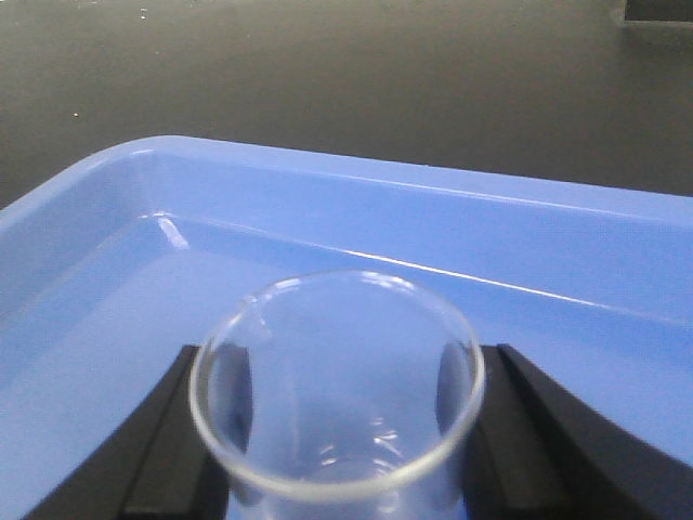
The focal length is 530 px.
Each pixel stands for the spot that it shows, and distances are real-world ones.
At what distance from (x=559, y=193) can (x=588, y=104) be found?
5.87 inches

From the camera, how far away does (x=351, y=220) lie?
19.7 centimetres

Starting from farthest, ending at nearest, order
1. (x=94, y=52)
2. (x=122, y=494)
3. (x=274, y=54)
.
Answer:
(x=94, y=52)
(x=274, y=54)
(x=122, y=494)

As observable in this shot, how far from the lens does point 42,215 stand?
213mm

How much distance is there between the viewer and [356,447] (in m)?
0.14

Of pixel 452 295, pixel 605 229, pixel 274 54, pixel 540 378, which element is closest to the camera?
pixel 540 378

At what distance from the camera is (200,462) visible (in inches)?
3.15

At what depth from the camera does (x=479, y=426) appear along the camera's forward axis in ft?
0.29

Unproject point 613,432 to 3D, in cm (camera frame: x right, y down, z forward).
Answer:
(4.0, 2.9, 8.1)

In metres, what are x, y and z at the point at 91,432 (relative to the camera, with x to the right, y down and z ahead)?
(-0.078, 0.059, 0.165)

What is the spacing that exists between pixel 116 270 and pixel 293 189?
0.09 m

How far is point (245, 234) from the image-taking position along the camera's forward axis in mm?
221

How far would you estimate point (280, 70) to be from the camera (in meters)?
0.40

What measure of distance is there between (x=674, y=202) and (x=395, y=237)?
0.284 ft

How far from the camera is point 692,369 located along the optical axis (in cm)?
15.4

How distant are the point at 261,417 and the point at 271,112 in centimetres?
24.9

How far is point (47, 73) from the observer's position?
18.47 inches

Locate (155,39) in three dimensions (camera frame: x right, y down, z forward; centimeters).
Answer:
(-18.2, -19.3, 51.6)

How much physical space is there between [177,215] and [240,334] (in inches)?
5.40

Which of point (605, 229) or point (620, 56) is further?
point (620, 56)

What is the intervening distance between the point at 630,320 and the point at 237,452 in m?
0.14

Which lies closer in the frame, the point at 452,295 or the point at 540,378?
the point at 540,378

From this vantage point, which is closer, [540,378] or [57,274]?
[540,378]
